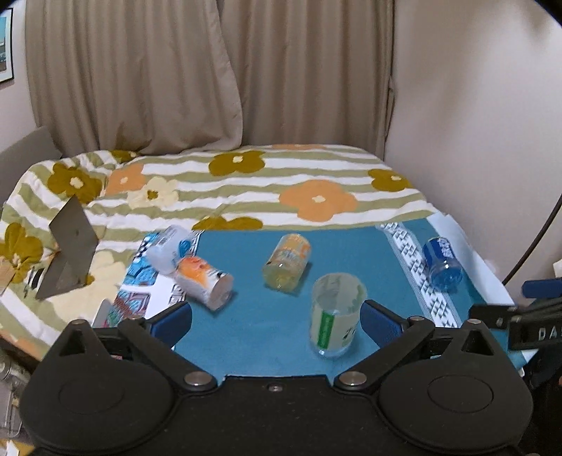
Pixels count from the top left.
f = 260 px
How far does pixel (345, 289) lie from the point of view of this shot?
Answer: 29.9 cm
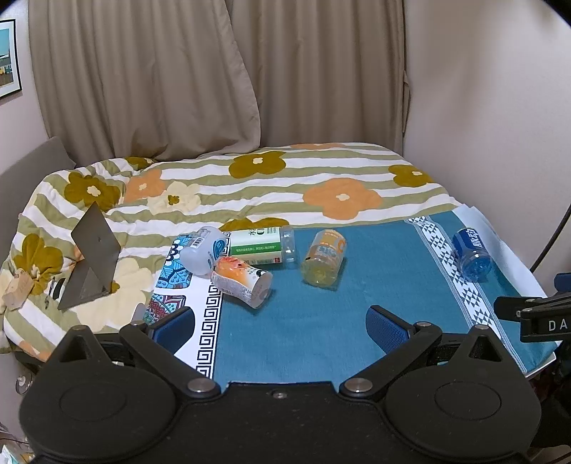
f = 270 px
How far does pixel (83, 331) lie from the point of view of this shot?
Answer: 7.7 cm
